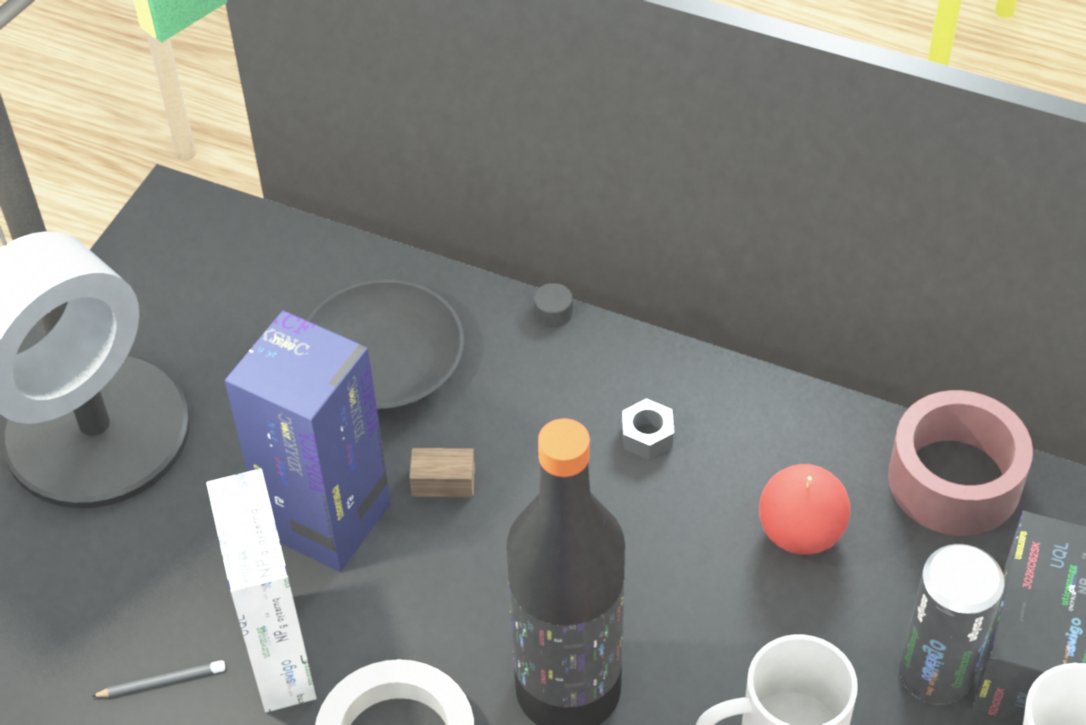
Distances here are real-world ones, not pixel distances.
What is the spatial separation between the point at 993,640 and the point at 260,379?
1.741 feet

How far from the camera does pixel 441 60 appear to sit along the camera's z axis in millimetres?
1671

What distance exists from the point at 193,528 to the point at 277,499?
10.0 cm

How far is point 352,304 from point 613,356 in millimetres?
220

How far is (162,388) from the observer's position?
151.2 centimetres

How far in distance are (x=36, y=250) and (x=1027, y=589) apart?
0.701 meters

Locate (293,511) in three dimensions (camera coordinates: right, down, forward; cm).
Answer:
(-18.3, 10.9, 138.4)

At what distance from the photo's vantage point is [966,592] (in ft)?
4.077

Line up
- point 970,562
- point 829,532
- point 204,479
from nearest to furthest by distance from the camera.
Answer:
point 970,562 < point 829,532 < point 204,479

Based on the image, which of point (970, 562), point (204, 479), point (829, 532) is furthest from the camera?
point (204, 479)

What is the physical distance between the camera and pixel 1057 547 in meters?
1.332

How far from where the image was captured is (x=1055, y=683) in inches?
49.20

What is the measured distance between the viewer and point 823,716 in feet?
4.371

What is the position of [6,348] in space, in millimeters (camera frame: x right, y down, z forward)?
(-322, -8, 1137)

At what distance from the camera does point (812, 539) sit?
1382 millimetres

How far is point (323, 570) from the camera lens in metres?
1.420

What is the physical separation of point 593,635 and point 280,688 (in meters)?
0.243

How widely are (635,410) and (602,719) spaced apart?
26.2 centimetres

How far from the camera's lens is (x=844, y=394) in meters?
1.513

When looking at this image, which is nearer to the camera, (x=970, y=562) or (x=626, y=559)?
(x=970, y=562)

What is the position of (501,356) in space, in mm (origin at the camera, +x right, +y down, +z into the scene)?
(-34, -4, 1543)

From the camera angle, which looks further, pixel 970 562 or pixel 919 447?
pixel 919 447
